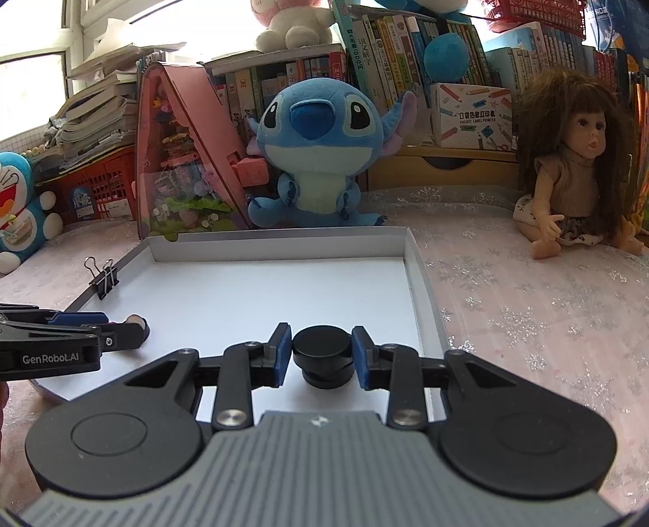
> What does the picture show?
A robot gripper reaches toward a round black object over a white tray, with plush toys, a doll and shelves of books behind it.
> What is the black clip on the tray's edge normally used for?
Holding papers together
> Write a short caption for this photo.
A black gripper works at a white tray in a room full of toys and books.
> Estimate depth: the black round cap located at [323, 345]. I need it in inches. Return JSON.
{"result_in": 5.8}
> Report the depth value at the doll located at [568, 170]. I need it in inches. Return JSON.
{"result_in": 10.6}
